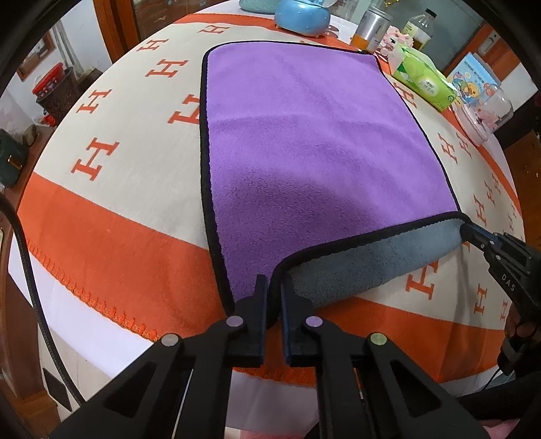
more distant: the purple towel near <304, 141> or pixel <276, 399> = purple towel near <304, 141>
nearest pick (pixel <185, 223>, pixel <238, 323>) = pixel <238, 323>
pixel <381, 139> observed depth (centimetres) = 18.8
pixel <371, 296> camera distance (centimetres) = 14.9
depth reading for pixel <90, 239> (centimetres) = 12.5
